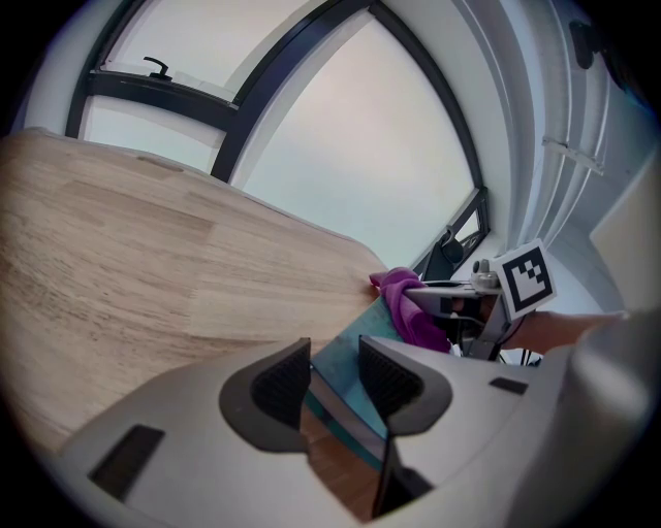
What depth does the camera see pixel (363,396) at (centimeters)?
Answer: 9.7 cm
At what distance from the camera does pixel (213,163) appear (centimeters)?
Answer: 47.0 cm
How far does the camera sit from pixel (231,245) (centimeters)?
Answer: 16.6 cm
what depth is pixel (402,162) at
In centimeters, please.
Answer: 75.4 cm
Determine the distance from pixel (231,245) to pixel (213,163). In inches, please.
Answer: 23.7 in
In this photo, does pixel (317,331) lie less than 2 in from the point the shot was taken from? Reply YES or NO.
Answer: NO
